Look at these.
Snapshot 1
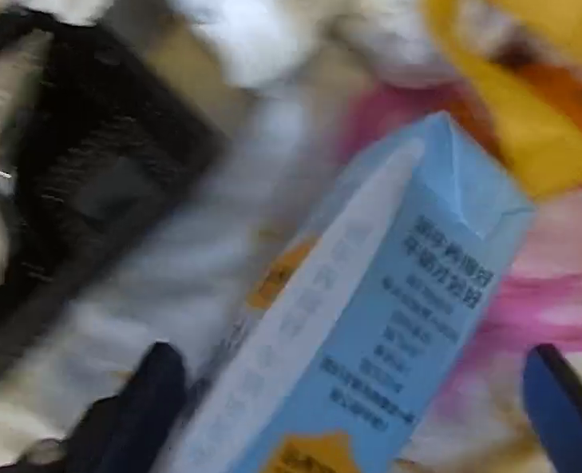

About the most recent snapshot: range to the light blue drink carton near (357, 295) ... 93 mm
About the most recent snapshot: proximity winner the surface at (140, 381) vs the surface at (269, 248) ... the surface at (140, 381)
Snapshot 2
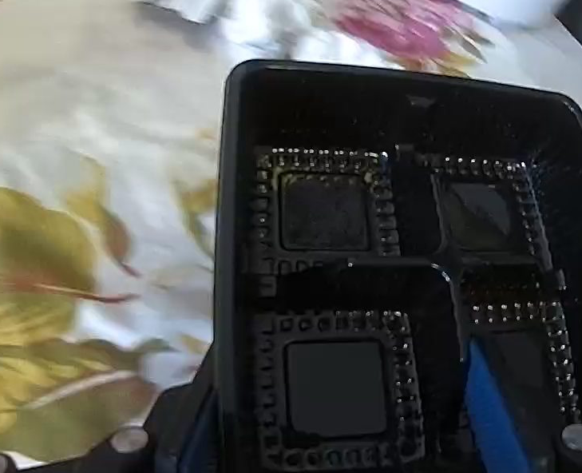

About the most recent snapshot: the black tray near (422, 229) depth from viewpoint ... 125 mm
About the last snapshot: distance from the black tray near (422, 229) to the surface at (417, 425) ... 50 mm
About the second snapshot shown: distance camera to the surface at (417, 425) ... 108 mm
